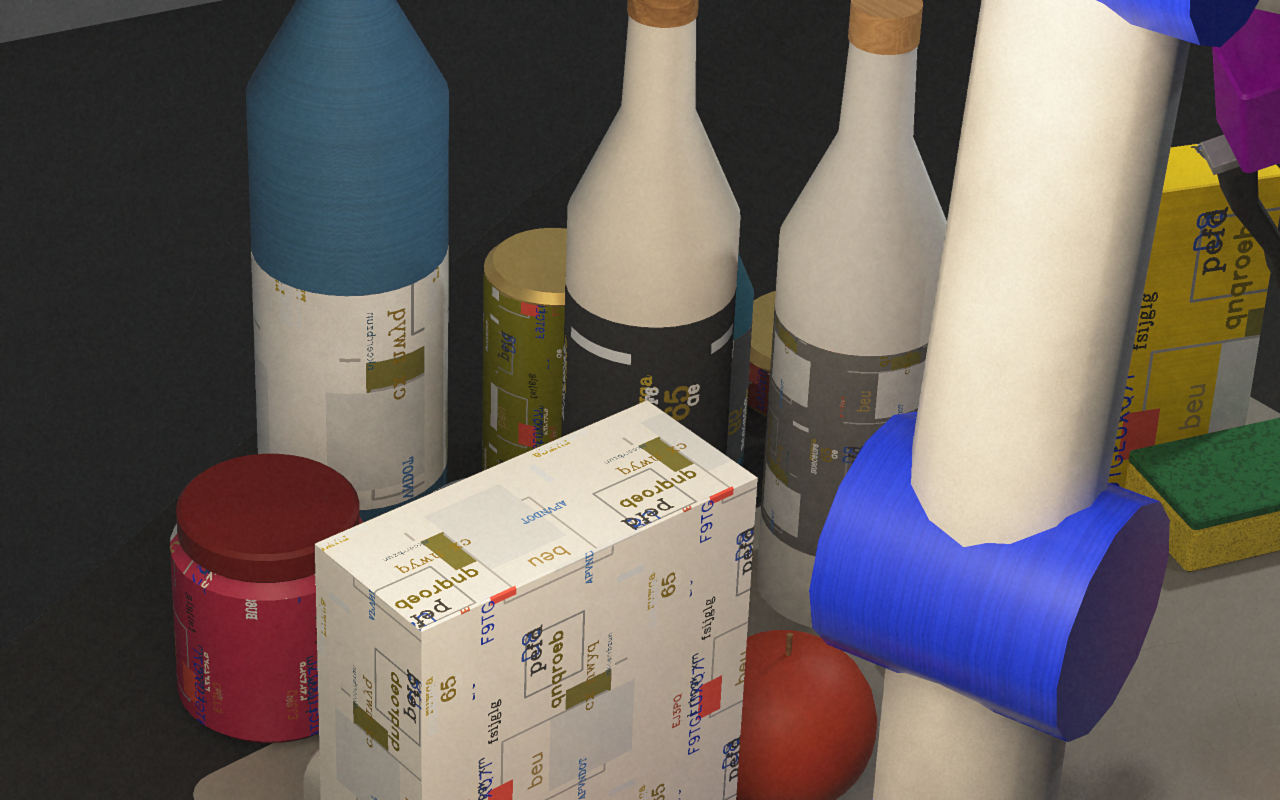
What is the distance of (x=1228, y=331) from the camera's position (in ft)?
5.234

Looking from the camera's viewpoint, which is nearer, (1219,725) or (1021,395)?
(1021,395)

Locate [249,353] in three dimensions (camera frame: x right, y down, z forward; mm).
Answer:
(-388, -46, 3335)

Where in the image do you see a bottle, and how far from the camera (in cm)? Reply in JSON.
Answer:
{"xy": [652, 247], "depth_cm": 144.0}

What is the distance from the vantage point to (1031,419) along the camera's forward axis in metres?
1.166

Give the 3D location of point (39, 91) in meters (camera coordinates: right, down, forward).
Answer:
(-0.673, -0.346, 3.765)

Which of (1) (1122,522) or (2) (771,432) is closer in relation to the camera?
(1) (1122,522)

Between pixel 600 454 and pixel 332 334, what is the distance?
24.2 centimetres

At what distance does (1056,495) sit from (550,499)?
0.191 meters

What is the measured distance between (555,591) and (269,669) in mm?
244

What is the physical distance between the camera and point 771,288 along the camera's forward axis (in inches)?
69.97

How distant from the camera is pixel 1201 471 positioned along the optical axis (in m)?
1.593

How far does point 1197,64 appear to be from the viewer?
2.005m

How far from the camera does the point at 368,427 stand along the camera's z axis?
1505 millimetres

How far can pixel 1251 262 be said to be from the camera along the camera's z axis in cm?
157.6

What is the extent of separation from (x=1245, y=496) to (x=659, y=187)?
0.339 m

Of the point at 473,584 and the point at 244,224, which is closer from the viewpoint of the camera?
the point at 473,584

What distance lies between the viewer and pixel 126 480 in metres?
3.147
